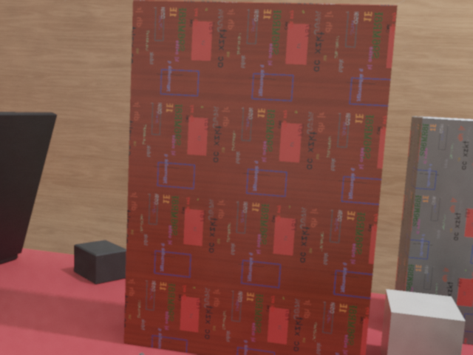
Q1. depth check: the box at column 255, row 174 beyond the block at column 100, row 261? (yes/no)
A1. no

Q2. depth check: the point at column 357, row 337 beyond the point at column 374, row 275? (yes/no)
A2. no

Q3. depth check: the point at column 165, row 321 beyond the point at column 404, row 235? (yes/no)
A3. no

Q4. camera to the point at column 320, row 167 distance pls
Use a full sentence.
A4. The depth of the point at column 320, row 167 is 40.7 cm.

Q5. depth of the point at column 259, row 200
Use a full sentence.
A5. The camera's distance to the point at column 259, row 200 comes out to 42.0 cm.

